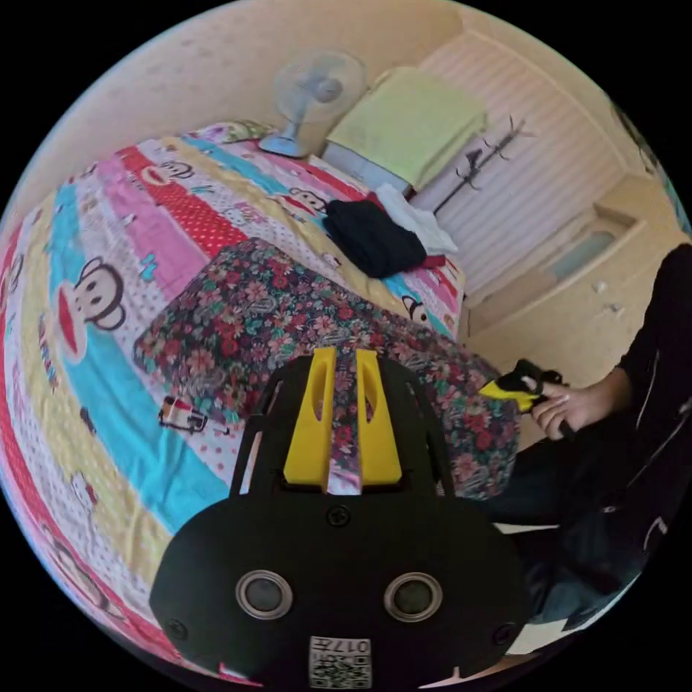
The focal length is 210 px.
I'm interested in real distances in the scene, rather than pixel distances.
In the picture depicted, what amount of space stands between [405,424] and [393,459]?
16 millimetres

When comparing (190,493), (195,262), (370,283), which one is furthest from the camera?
(370,283)

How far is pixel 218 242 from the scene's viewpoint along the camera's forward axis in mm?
344

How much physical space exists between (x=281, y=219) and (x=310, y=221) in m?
0.086

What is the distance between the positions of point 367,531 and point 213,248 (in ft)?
1.520

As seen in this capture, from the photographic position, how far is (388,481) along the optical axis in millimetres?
59

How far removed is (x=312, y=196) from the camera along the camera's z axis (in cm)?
58.4

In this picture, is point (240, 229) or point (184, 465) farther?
point (240, 229)

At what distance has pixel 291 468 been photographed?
6.2 centimetres

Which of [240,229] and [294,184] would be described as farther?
[294,184]

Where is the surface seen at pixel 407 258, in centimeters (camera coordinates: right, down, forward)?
(16.9, -24.3, 53.1)

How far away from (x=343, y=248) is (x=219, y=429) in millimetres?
489

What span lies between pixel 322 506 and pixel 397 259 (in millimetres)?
547

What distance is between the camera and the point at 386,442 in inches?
2.79

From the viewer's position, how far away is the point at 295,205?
1.703 feet

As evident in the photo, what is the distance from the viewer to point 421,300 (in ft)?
1.941

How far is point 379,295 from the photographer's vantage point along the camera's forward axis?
0.502 m

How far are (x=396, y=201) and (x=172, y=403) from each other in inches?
33.33

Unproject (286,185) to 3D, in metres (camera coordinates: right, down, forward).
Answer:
(-0.199, -0.535, 0.556)

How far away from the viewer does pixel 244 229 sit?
389 mm

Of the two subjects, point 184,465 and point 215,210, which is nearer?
point 184,465

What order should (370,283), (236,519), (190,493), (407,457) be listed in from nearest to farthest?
(236,519) < (407,457) < (190,493) < (370,283)

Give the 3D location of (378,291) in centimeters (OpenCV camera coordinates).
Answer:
(8.1, -13.7, 50.7)
